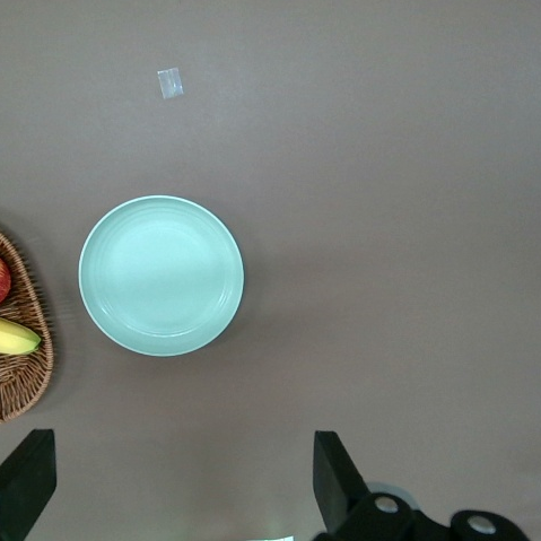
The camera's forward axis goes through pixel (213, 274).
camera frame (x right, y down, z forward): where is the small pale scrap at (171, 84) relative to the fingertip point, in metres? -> -0.039, -0.281, 0.337
